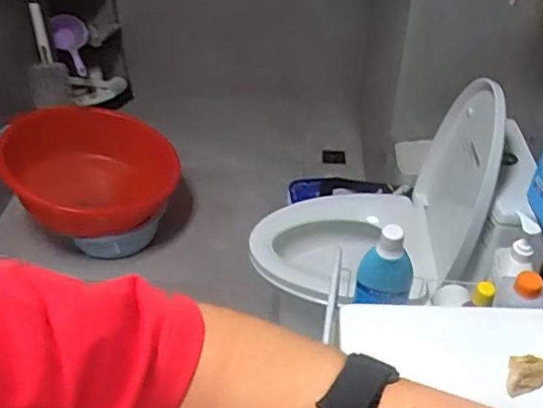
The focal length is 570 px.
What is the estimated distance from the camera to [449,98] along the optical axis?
1.378 m

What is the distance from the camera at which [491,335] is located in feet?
2.337

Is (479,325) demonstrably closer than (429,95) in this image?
Yes

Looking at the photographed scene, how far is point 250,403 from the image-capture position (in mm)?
282

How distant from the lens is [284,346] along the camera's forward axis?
0.985 ft

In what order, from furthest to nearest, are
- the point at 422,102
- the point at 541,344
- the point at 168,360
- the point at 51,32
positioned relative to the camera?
1. the point at 51,32
2. the point at 422,102
3. the point at 541,344
4. the point at 168,360

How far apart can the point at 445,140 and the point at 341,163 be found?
3.075 ft

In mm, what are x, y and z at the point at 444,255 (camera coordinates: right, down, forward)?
(465, 138, 1488)

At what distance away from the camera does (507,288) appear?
2.768ft

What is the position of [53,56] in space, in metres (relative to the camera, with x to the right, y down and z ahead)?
(-0.793, -0.545, 2.223)

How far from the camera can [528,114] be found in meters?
1.342

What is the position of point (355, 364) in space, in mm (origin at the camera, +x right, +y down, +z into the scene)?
(44, 83, 293)

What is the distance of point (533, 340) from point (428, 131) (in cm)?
96.3

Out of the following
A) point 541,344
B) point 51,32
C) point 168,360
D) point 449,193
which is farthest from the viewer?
point 51,32

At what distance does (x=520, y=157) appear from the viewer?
1.178 meters

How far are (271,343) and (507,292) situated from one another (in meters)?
0.652

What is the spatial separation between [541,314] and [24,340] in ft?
2.145

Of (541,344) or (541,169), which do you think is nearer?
(541,344)

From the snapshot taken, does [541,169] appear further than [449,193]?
No

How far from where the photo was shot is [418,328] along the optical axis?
71.8 cm

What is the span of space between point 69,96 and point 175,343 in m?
2.458

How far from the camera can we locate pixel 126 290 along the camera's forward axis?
28.9 centimetres

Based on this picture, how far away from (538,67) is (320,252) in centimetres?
70.9
